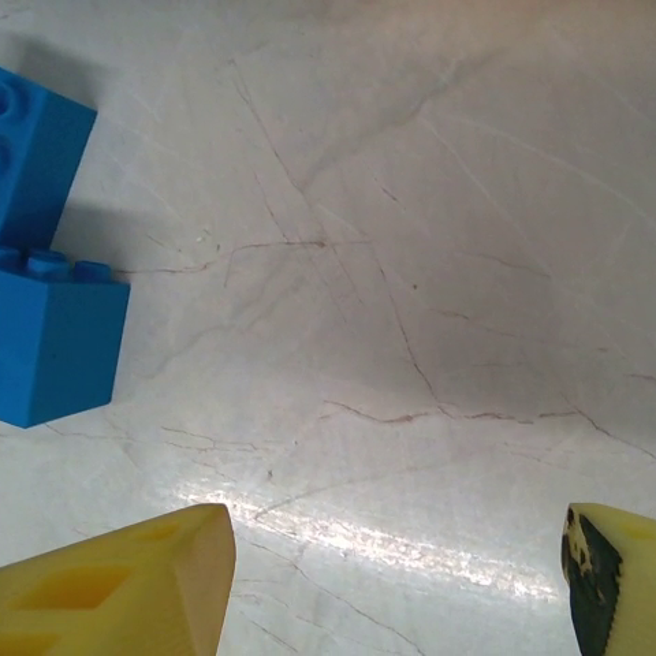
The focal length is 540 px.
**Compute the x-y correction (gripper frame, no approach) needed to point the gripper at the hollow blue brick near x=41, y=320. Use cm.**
left by 8.9 centimeters, then up by 1.6 centimeters

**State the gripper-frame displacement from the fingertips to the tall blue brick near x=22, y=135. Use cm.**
left by 10.1 centimeters, then up by 5.6 centimeters, then forward by 8.4 centimeters

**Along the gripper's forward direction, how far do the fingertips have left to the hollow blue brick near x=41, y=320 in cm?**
5.2 centimeters

